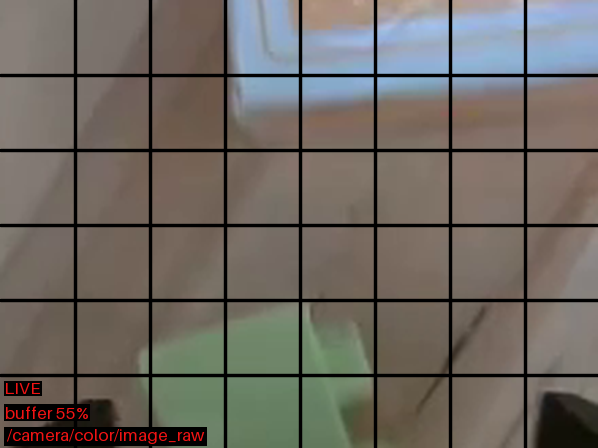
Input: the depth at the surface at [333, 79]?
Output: about 112 mm
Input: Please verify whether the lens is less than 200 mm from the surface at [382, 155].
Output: yes
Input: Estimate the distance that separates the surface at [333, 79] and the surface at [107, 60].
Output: about 39 mm
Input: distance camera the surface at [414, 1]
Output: about 113 mm
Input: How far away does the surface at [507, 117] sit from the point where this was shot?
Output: about 129 mm
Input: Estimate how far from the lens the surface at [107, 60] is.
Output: about 132 mm
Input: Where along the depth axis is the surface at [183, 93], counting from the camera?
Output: about 131 mm
